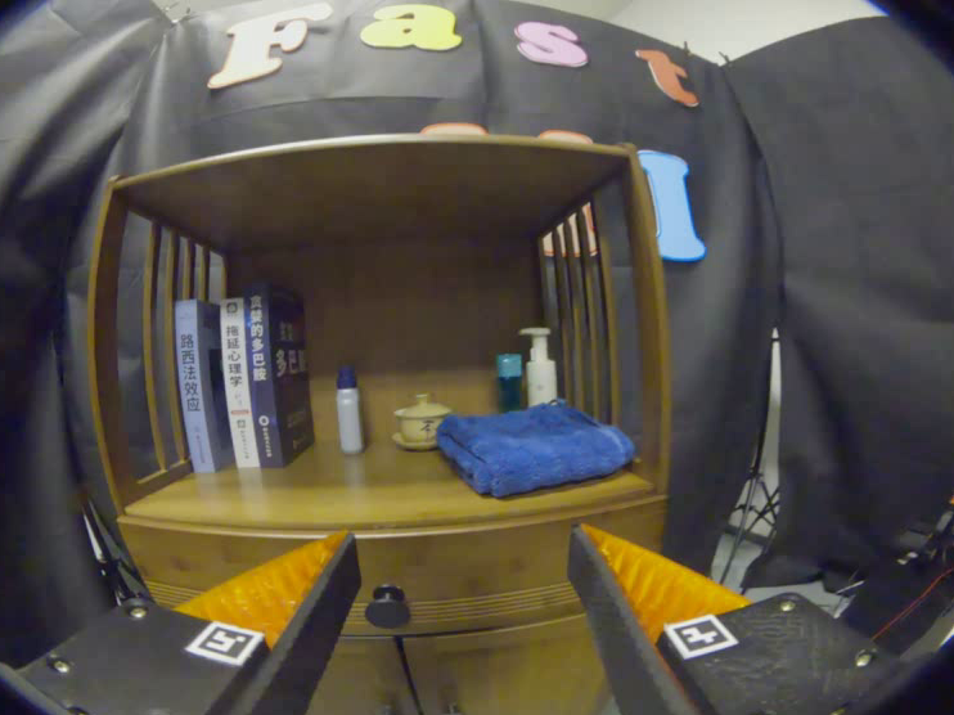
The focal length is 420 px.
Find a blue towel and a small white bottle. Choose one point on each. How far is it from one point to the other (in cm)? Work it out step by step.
Blue towel: at (517, 452), depth ≈ 38.0 cm
Small white bottle: at (351, 445), depth ≈ 56.9 cm
Offset in the image plane ≈ 21.1 cm
Depth offset = 56.9 - 38.0 = 18.9 cm
Total distance = √(offset in the image plane² + depth offset²) = √(21.1² + 18.9²) = 28.3 cm
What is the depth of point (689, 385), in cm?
81.4
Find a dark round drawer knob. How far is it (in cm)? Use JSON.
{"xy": [386, 612], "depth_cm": 28.4}
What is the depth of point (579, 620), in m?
0.348
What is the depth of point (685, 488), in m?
0.865
